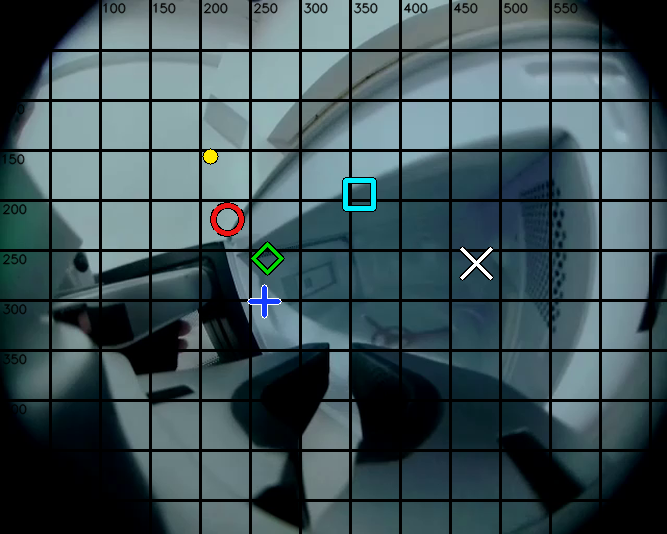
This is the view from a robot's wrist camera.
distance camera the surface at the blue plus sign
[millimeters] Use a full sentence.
The surface at the blue plus sign appears at a camera distance of 228 mm.

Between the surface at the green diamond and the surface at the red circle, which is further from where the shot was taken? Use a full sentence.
Looking at the surface at the red circle and the surface at the green diamond, the one further back is the surface at the red circle.

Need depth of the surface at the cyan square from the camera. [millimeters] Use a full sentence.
Looking through the camera, the surface at the cyan square is about 65 mm away.

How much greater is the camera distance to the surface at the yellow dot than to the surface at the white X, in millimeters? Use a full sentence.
Compared with the surface at the white X, the surface at the yellow dot is farther from the lens by 216 mm.

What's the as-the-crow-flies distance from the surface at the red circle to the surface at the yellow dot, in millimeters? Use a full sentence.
Measured point to point, the surface at the red circle and the surface at the yellow dot are 276 mm apart.

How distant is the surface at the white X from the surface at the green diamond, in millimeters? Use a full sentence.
The estimated distance from the surface at the white X to the surface at the green diamond is 353 mm.

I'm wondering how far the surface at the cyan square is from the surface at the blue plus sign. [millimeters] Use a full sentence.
The distance separating the surface at the blue plus sign and the surface at the cyan square is roughly 221 mm.

